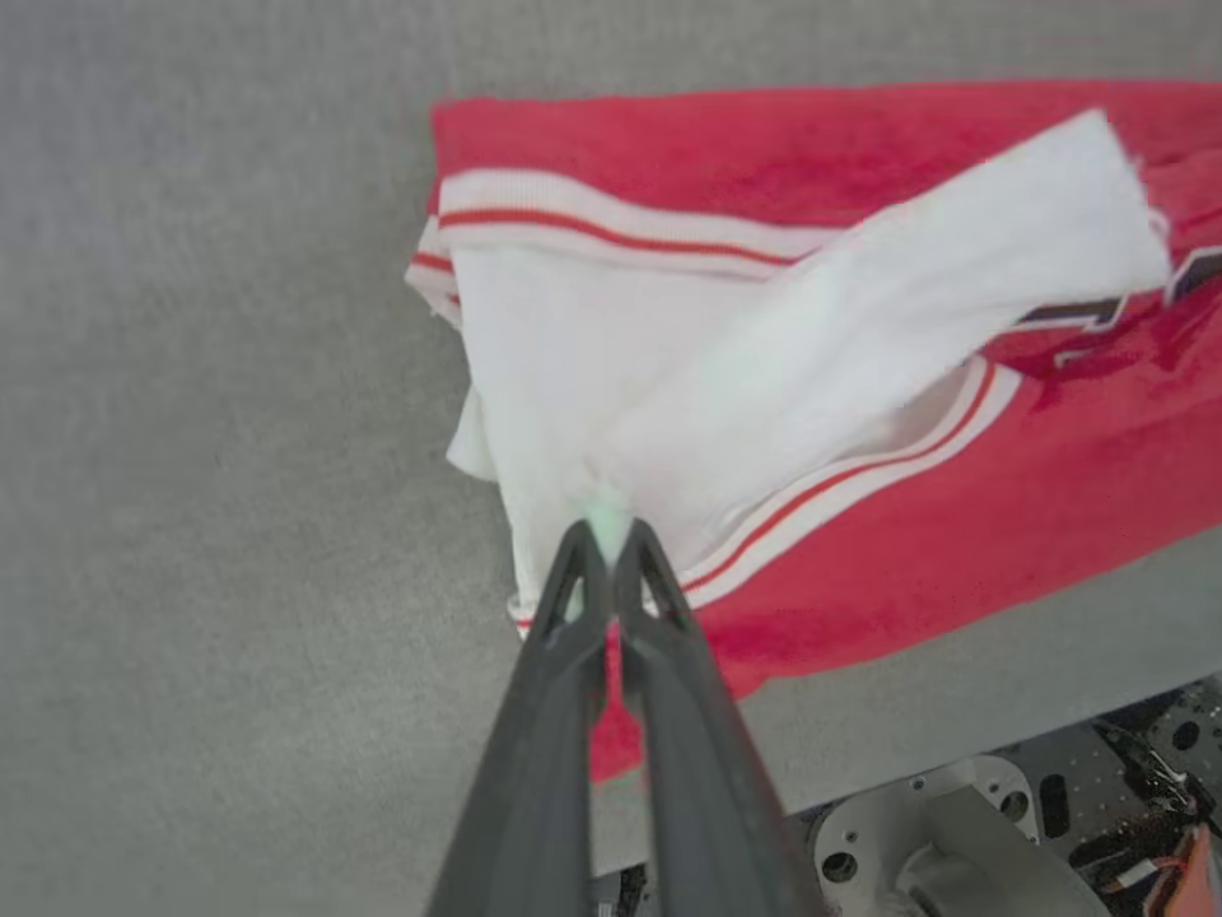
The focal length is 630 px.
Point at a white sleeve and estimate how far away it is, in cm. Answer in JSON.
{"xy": [821, 368], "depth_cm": 17.8}
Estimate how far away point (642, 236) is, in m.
0.17
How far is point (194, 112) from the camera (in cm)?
18.8
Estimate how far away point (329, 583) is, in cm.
20.4
